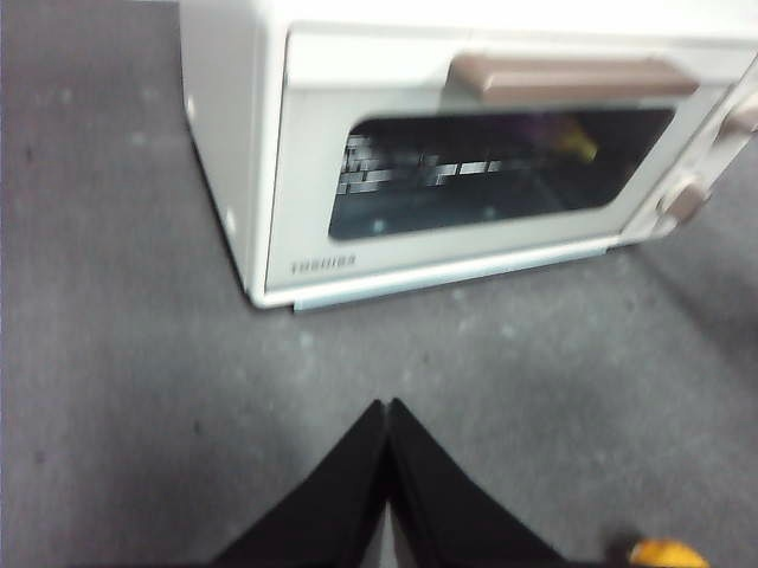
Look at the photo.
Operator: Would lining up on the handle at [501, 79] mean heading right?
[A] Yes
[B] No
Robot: A
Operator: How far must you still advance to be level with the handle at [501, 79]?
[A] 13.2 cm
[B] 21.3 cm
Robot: A
